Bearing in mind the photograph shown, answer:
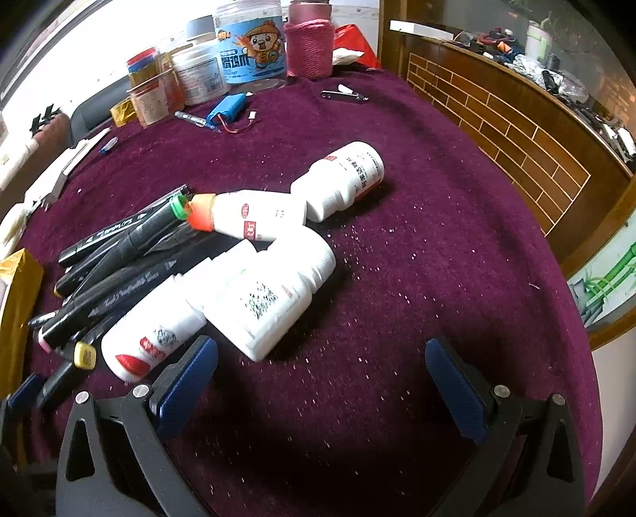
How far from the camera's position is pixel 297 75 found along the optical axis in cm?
30.4

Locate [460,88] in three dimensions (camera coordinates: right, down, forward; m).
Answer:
(0.507, -0.648, 0.589)

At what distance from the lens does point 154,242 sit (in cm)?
11.7

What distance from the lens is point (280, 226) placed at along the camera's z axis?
0.12 metres

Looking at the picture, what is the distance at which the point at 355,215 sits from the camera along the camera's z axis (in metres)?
0.16

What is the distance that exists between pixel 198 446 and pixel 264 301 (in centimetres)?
8.5

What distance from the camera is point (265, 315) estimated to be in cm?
9.3

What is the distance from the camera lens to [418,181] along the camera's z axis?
0.17m

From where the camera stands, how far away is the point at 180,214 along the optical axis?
4.70 inches

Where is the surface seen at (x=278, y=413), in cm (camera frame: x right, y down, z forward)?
(-1.9, 6.7, 9.8)

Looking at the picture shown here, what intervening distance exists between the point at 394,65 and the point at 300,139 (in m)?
1.31

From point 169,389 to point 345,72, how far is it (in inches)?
17.83

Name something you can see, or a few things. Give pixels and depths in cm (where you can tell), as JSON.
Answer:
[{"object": "pink wrapped bottle", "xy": [310, 48]}, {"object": "blue battery pack", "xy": [229, 109], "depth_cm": 22.9}]

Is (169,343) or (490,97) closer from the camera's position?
(169,343)

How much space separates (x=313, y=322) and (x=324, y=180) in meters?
0.08

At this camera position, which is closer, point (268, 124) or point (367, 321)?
point (367, 321)

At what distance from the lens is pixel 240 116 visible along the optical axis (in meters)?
0.25

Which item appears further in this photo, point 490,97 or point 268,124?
point 490,97
